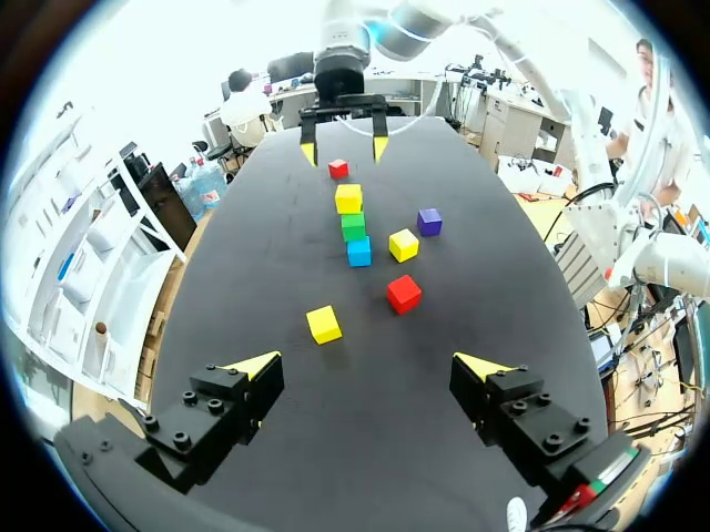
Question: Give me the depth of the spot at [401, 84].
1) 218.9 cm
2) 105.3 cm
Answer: 1

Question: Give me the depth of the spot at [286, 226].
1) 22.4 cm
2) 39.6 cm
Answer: 2

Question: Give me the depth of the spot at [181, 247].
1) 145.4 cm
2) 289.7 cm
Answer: 1

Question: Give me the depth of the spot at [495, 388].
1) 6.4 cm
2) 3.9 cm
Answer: 1

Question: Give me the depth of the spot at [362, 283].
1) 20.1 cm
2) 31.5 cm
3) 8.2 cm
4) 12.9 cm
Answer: 2

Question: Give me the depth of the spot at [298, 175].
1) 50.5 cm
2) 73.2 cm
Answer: 1

